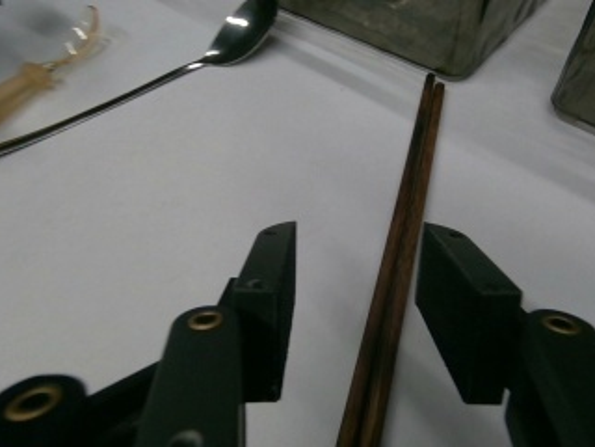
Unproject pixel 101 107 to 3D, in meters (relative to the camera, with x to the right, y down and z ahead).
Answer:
(-0.109, -0.065, 0.231)

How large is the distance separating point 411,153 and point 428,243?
8.5cm

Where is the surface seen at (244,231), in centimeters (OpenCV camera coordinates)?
(-2.1, 0.3, 16.7)

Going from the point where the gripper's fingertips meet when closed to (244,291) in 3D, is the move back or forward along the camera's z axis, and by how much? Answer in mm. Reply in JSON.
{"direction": "back", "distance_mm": 40}

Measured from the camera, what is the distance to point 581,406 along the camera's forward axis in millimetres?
49

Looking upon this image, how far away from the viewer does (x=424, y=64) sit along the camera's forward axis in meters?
0.191

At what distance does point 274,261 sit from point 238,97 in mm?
150

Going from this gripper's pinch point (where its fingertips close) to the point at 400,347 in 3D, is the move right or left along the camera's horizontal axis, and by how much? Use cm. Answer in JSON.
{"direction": "right", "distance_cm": 1.9}

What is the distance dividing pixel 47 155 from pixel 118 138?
4.0 centimetres

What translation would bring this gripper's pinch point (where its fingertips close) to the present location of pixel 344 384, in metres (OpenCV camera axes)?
(0.001, 0.043, 0.017)

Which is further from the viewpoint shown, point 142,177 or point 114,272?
point 142,177

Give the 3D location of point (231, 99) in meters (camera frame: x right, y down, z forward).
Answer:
(-0.034, -0.064, 0.212)

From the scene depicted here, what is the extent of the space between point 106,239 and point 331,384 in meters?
0.116

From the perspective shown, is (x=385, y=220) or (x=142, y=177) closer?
(x=385, y=220)

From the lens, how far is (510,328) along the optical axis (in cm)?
6.9

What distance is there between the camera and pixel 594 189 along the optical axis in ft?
0.475

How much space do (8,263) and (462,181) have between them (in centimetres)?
20.0

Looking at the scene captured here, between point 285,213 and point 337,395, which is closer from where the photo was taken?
point 337,395

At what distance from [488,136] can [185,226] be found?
135 mm

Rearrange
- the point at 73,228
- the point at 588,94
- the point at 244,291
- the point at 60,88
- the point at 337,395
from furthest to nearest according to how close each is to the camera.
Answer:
the point at 60,88
the point at 73,228
the point at 588,94
the point at 337,395
the point at 244,291

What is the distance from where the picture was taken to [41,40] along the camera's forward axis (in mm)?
285

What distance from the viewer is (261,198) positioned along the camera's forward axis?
174 millimetres

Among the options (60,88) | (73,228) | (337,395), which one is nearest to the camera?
(337,395)

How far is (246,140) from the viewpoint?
0.638 feet

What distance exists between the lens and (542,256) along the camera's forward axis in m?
0.136

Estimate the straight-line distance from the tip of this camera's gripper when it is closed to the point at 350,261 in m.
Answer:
0.040

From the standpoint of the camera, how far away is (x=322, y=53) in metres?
0.217
